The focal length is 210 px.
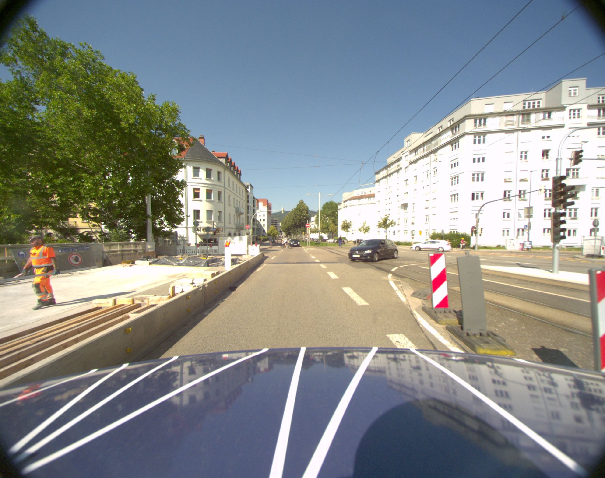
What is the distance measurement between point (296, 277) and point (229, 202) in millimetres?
34355

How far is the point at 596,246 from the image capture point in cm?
1944

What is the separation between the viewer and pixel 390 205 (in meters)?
54.1

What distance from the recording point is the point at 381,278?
28.1ft

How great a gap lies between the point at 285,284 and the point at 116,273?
378 inches

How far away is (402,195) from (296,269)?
45362 mm

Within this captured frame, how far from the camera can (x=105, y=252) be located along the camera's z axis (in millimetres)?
13503

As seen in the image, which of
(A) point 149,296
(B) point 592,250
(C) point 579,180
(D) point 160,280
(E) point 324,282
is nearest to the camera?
(A) point 149,296

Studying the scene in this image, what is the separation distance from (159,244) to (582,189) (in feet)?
180

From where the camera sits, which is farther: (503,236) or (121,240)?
(503,236)

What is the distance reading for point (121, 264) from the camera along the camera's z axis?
1478 cm

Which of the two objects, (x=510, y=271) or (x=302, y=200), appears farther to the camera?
(x=302, y=200)

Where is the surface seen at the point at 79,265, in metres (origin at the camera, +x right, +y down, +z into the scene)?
(-12.21, 1.33, 11.59)

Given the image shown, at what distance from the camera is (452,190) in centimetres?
3488

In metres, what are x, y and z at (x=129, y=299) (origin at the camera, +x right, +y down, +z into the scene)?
(-5.40, 1.80, 6.59)

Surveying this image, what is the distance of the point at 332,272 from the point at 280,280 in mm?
2767

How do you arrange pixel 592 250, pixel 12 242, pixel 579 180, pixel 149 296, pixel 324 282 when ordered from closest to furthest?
pixel 149 296 < pixel 324 282 < pixel 12 242 < pixel 592 250 < pixel 579 180

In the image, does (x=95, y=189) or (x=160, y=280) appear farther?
(x=95, y=189)

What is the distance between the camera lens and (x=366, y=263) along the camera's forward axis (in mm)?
13039

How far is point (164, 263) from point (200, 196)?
84.3 feet

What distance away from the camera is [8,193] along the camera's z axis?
1253cm

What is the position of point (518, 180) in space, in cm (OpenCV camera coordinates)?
(3150, -888, 3113)

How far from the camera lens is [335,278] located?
345 inches
